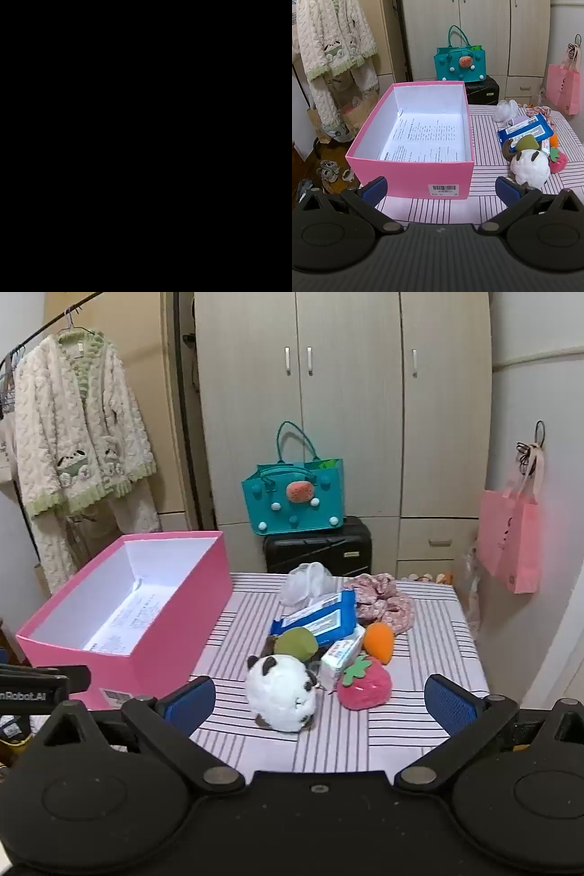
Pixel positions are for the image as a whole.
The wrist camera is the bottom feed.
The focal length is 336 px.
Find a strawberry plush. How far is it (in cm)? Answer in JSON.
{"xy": [365, 687], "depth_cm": 33.6}
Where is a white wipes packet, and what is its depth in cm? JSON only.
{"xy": [342, 654], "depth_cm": 36.4}
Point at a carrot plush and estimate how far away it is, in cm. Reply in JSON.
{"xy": [379, 641], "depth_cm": 39.8}
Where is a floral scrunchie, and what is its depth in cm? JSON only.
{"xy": [382, 598], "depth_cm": 45.6}
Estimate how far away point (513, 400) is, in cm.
83.8
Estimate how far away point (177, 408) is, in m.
1.084
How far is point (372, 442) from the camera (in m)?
1.054
